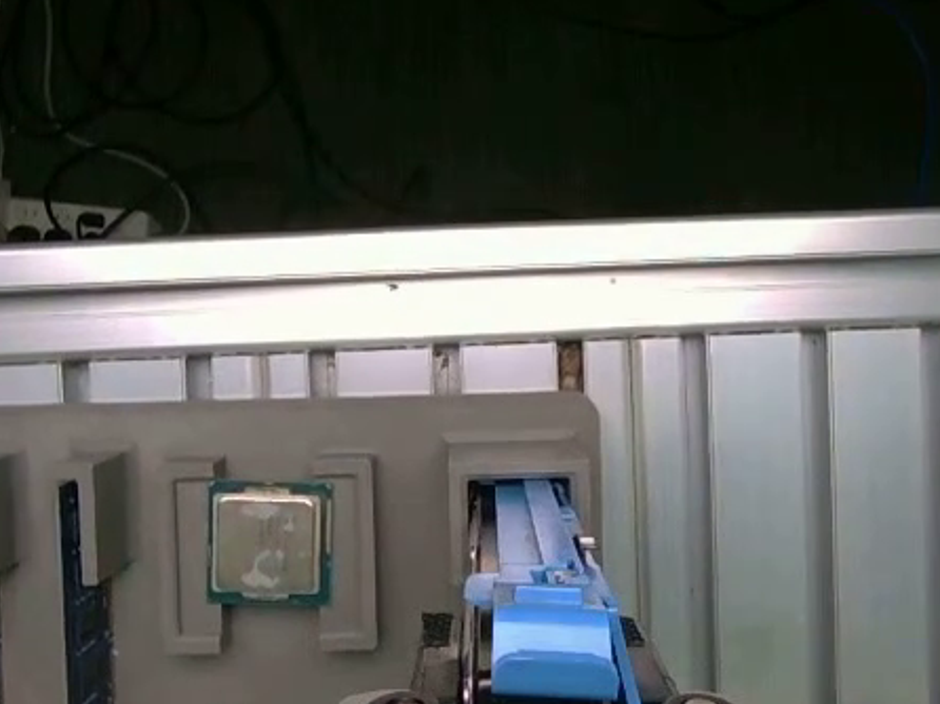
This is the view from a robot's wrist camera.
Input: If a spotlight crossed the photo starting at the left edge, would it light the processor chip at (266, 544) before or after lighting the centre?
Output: before
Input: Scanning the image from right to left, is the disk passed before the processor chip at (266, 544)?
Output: yes
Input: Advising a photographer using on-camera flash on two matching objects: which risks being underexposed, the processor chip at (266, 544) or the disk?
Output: the processor chip
